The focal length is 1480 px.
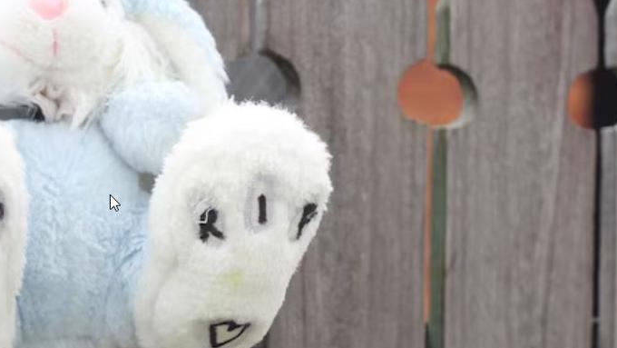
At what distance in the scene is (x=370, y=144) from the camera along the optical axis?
93.2 inches

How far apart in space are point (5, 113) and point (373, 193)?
0.75 m

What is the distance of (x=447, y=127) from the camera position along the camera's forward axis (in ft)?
7.84

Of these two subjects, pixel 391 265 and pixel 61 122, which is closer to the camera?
pixel 61 122

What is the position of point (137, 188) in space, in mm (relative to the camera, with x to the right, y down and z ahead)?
(-216, 18, 1867)

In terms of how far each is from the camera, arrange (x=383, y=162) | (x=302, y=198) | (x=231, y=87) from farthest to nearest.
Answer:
(x=231, y=87) > (x=383, y=162) > (x=302, y=198)

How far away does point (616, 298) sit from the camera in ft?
8.28

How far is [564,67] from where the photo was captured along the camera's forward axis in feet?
8.15

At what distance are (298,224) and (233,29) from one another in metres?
0.64

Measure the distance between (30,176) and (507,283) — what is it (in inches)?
38.0

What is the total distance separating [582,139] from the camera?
249cm

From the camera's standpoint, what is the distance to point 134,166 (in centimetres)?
186

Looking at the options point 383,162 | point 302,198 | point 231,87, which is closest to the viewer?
point 302,198

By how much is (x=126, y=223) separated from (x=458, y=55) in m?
0.79

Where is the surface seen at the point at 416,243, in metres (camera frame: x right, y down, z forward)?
(0.18, 0.11, 2.41)

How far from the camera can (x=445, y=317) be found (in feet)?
7.97

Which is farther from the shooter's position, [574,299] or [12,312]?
[574,299]

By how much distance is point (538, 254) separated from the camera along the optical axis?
2.48m

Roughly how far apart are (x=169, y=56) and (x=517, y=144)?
73 centimetres

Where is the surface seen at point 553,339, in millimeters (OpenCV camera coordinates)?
(413, 278, 2504)

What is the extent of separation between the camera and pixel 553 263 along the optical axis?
249 cm

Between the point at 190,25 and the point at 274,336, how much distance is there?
1.91 feet

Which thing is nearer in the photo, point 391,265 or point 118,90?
point 118,90
